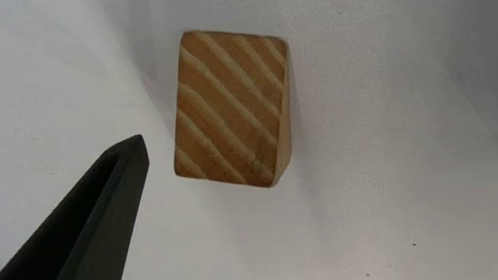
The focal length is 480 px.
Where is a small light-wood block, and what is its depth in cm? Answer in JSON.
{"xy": [233, 135], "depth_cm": 11.6}
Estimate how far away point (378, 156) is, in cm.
14.6
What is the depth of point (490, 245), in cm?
18.2
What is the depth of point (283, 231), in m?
0.201
